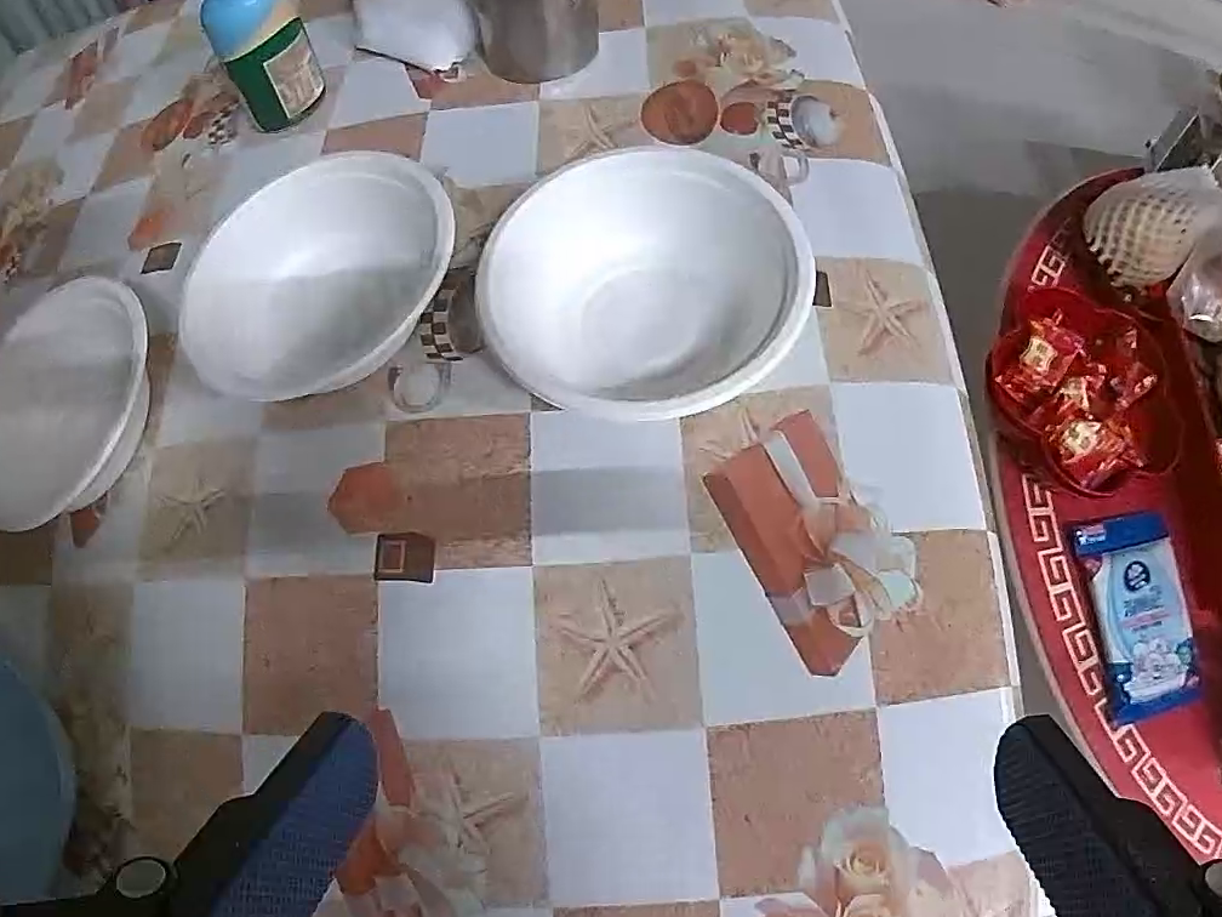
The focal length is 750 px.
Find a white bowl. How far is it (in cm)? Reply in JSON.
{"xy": [646, 285], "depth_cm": 31.2}
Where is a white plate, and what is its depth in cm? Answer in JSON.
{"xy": [60, 389], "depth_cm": 28.6}
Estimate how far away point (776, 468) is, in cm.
28.6
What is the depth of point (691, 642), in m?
0.266
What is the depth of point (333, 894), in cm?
23.0
